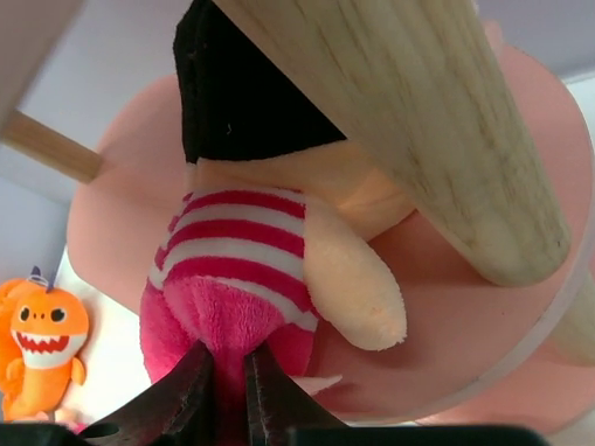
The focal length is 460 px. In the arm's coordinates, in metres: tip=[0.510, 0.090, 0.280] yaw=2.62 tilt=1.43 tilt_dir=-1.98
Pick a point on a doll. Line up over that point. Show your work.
Doll: at (237, 251)
Where the gripper would land: (232, 343)
Offset right in the image ≈ 0.016 m
Offset up in the image ≈ 0.021 m
Image right, in the arm's axes = (cos(yaw), sin(yaw)) = (cos(2.62), sin(2.62)) = (-0.867, 0.498)
Image up, in the arm's axes = (-sin(yaw), cos(yaw)) = (-0.498, -0.867)
Move = offset right * image right + offset up * image up = 0.016 * (-0.867, 0.498) + 0.021 * (-0.498, -0.867) = (-0.024, -0.010) m
Target = tip + move = (0.510, 0.090) + (-0.024, -0.010) = (0.486, 0.080) m
Length of the move = sqrt((-0.024)^2 + (-0.010)^2) = 0.026 m
Lined up before the move (within 0.02 m)? 0.026 >= 0.02, so no
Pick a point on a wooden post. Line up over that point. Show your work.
Wooden post: at (399, 129)
Where the gripper would land: (232, 343)
Offset right in the image ≈ 0.078 m
Offset up in the image ≈ 0.008 m
Image right, in the arm's axes = (cos(yaw), sin(yaw)) = (cos(2.62), sin(2.62)) = (-0.867, 0.498)
Image up, in the arm's axes = (-sin(yaw), cos(yaw)) = (-0.498, -0.867)
Move = offset right * image right + offset up * image up = 0.078 * (-0.867, 0.498) + 0.008 * (-0.498, -0.867) = (-0.072, 0.032) m
Target = tip + move = (0.510, 0.090) + (-0.072, 0.032) = (0.438, 0.122) m
Length of the move = sqrt((-0.072)^2 + 0.032^2) = 0.079 m
Lined up before the move (within 0.02 m)? 0.079 >= 0.02, so no
